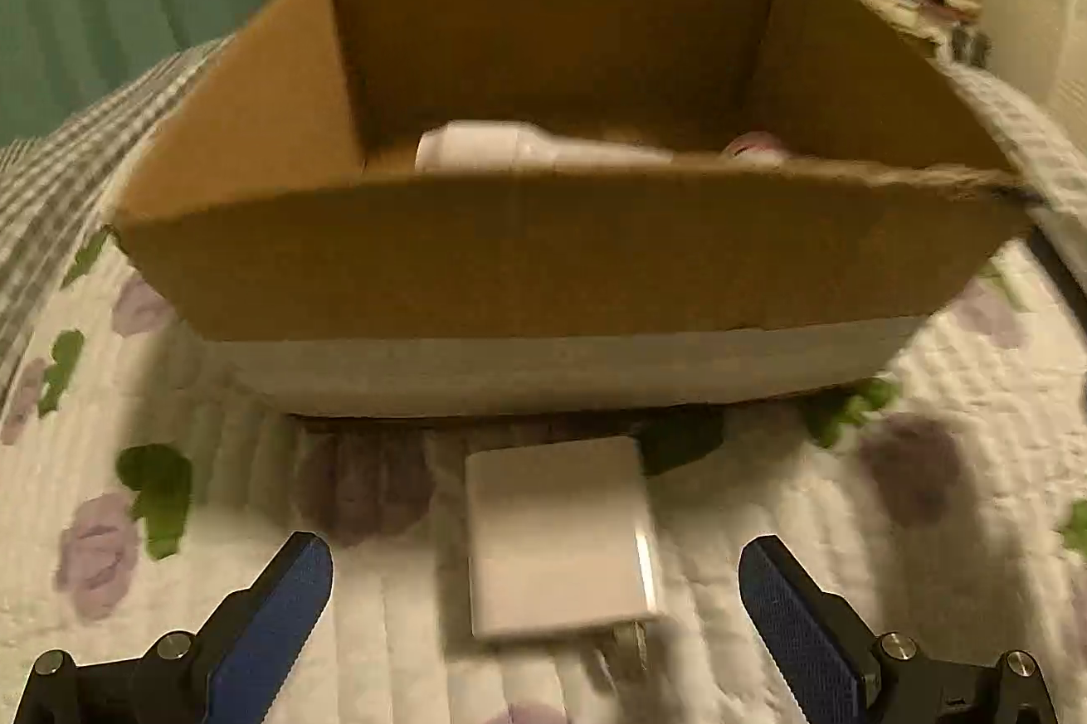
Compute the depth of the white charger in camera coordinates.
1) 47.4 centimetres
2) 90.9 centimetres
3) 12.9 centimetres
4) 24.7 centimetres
3
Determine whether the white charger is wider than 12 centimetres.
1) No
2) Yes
1
